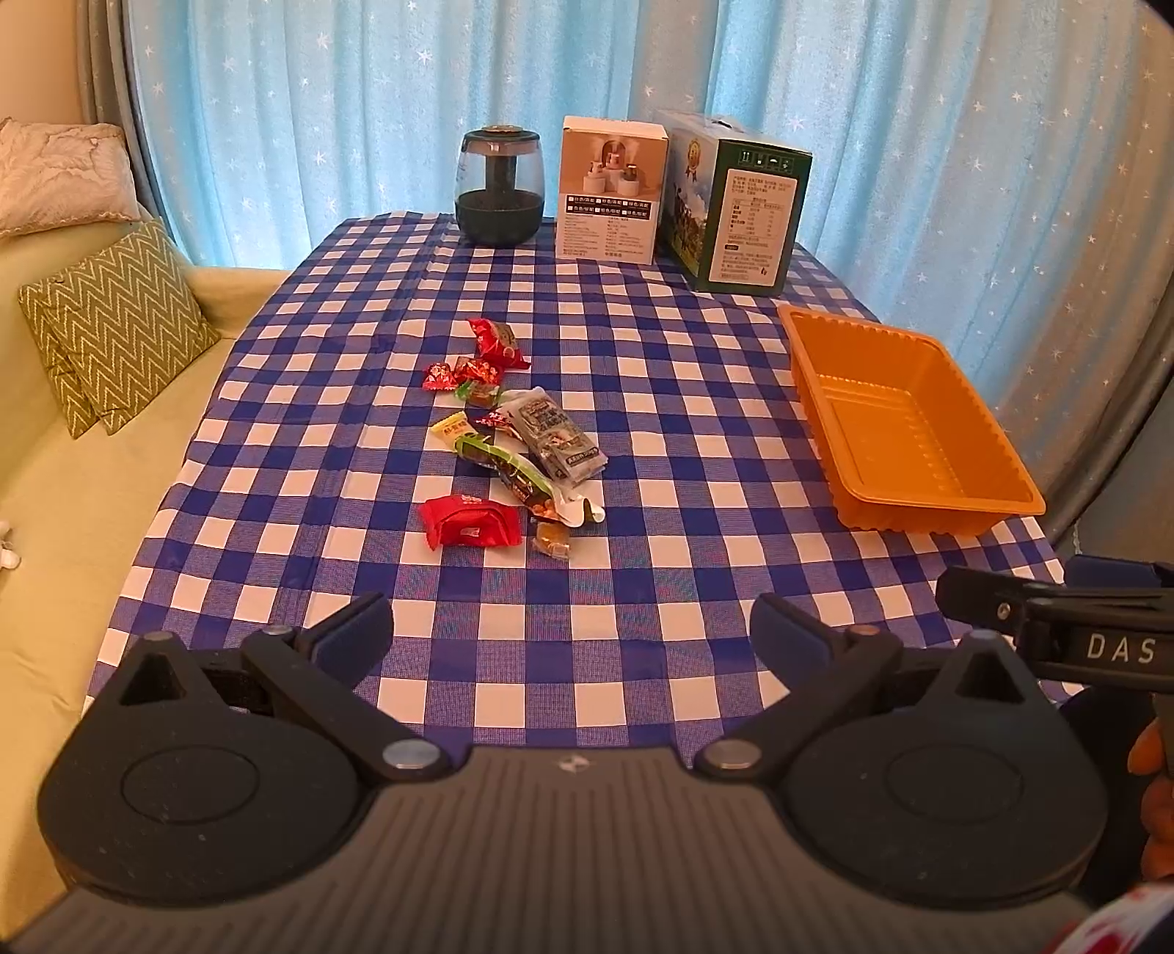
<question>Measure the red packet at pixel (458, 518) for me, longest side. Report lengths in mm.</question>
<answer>about 64 mm</answer>
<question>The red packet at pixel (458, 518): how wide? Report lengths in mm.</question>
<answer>about 33 mm</answer>
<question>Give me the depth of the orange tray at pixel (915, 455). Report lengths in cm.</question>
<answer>about 47.0 cm</answer>
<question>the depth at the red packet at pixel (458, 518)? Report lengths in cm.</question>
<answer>about 34.8 cm</answer>
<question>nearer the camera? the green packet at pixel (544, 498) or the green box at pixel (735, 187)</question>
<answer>the green packet</answer>
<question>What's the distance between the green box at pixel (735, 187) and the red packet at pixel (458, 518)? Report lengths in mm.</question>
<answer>about 494 mm</answer>
